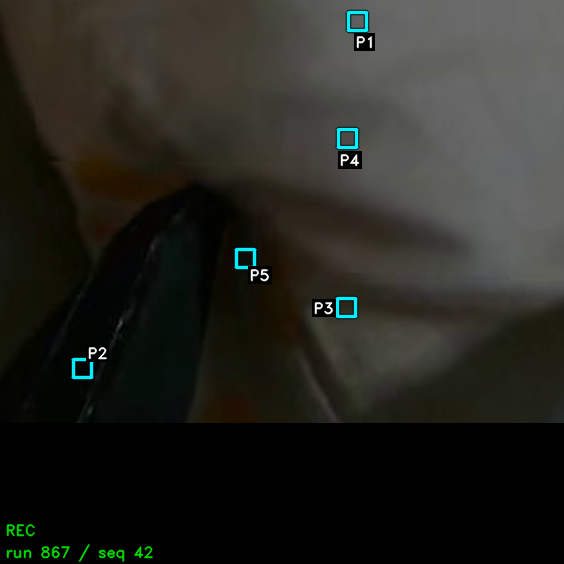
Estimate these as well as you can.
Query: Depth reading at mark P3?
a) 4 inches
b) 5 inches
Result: a
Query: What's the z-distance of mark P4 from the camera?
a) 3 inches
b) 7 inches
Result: a
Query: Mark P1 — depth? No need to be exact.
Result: 3 inches.
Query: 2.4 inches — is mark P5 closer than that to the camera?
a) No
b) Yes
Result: a
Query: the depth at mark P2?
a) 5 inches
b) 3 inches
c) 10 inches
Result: b
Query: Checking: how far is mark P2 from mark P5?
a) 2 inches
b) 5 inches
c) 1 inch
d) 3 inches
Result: c
